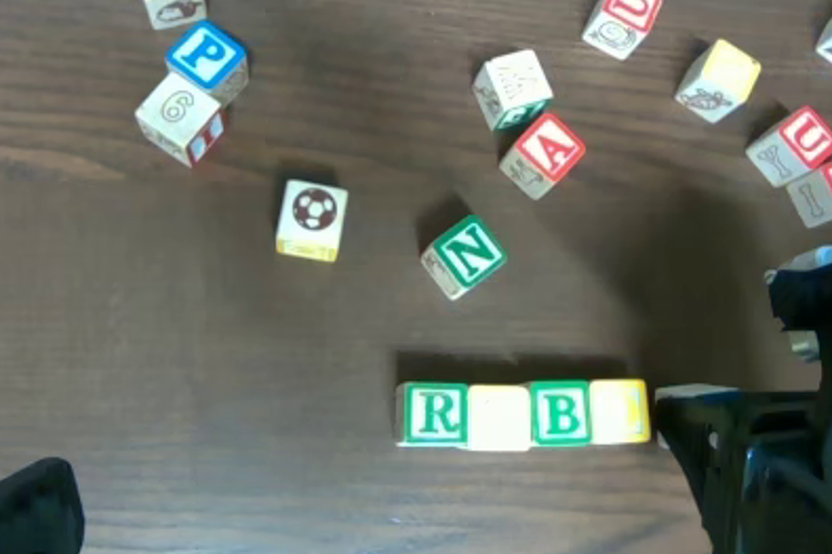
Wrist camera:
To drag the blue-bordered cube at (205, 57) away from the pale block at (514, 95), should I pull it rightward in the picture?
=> no
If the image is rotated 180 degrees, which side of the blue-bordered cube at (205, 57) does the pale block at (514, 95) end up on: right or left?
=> left
